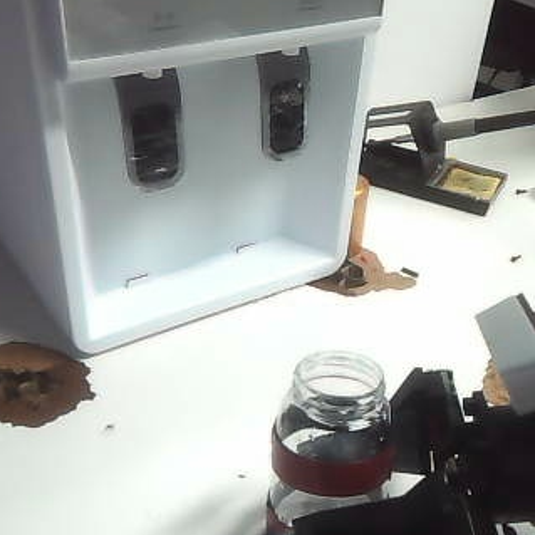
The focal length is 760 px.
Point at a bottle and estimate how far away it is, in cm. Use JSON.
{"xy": [332, 453], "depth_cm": 37.5}
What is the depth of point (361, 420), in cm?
37.7
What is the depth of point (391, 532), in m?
0.361
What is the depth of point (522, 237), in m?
0.749
